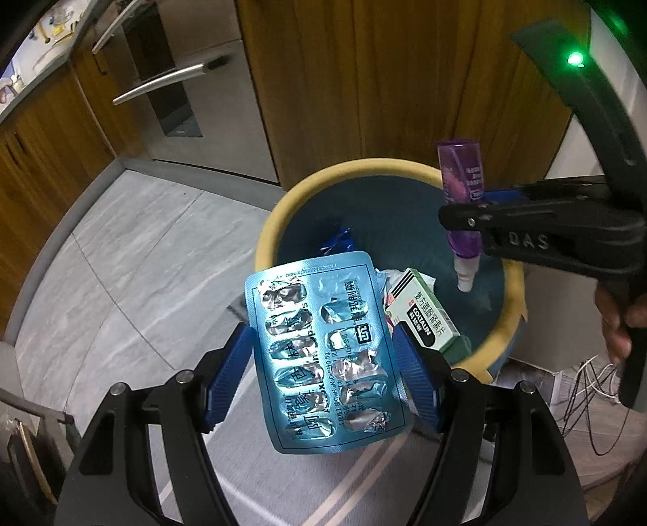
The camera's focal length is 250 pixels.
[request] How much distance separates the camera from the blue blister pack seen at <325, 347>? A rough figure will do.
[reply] 11 cm
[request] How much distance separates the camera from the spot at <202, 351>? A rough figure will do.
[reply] 21 cm
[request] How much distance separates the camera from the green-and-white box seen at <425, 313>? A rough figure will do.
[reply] 29 cm
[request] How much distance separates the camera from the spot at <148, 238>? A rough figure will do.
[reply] 63 cm
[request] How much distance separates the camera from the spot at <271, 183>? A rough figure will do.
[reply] 52 cm
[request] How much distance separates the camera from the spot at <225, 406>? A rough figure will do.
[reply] 7 cm
